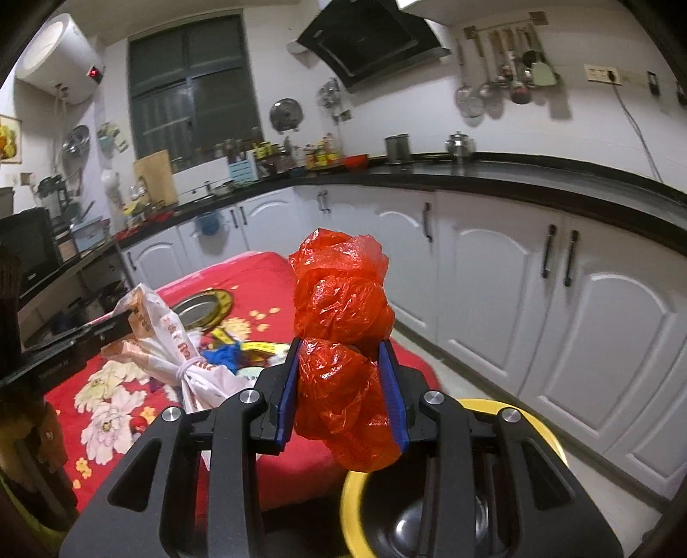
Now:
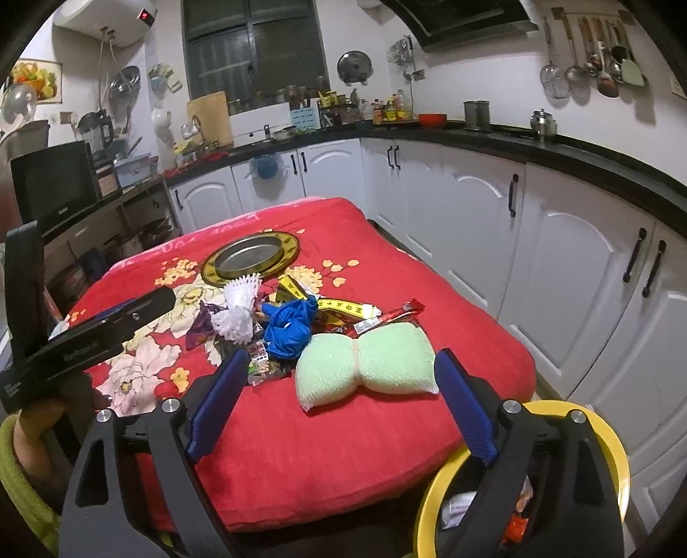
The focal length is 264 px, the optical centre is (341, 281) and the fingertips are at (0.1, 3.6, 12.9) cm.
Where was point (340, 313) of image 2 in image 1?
[259, 351]
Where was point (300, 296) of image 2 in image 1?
[229, 342]
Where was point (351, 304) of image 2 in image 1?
[267, 343]
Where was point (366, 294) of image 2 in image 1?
[282, 335]
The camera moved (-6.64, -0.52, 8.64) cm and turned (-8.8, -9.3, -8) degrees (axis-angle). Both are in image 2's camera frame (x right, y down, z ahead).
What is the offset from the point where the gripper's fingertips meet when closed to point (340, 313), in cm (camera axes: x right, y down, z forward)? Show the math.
Same point in image 1: (259, 351)
Lens distortion: too large to triangulate
Estimated depth ~ 29.9 cm
Right of the camera = (x - centre x) * depth / focal length = (340 - 341) * 29.9 / 264 = -0.1 cm
Down from the camera = (y - centre y) * depth / focal length = (313 - 281) * 29.9 / 264 = 3.6 cm
Offset = (right, down, depth) - fingertips = (-0.1, 3.6, 29.9) - (0.1, 3.6, 12.9) = (-0.2, 0.0, 17.0) cm
Between the fingers? no
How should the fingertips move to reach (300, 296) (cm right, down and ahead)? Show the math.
Same point in image 1: (229, 342)
Lens distortion: too large to triangulate
Estimated depth ~ 31.5 cm
Right of the camera = (x - centre x) * depth / focal length = (300 - 341) * 31.5 / 264 = -4.9 cm
Down from the camera = (y - centre y) * depth / focal length = (296 - 281) * 31.5 / 264 = 1.8 cm
Offset = (right, down, depth) - fingertips = (-4.9, 1.8, 31.5) - (0.1, 3.6, 12.9) = (-5.0, -1.8, 18.6) cm
Between the fingers? no
